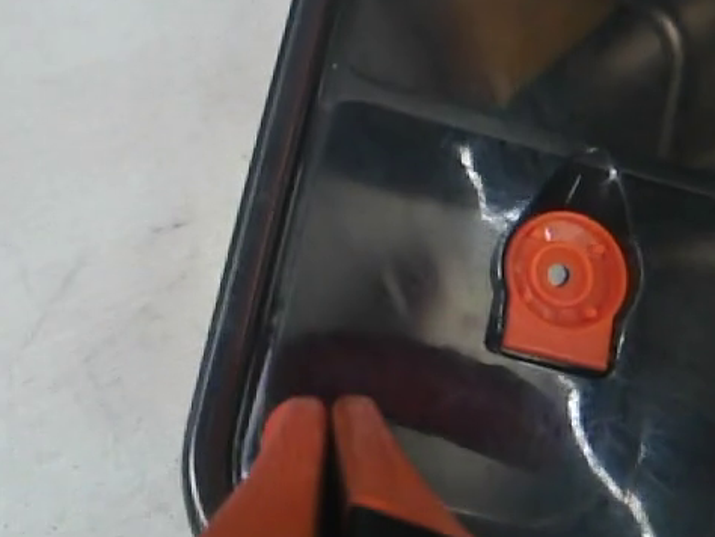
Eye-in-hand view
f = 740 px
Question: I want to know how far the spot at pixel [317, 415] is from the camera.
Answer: 10.8 cm

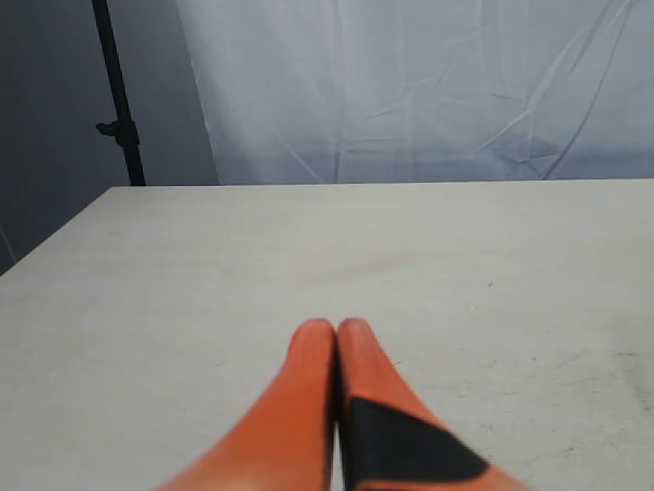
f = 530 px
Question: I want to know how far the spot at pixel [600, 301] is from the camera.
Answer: 45.3 cm

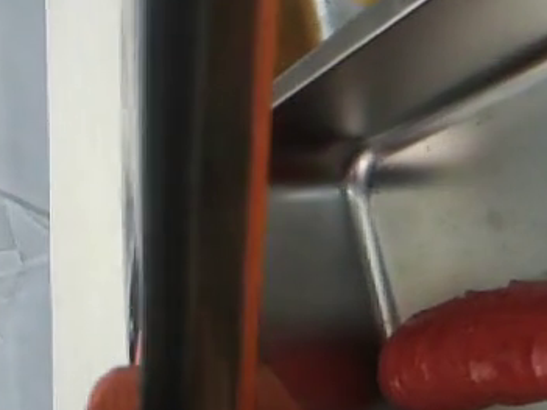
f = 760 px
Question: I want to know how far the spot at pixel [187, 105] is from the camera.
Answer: 6.2 cm

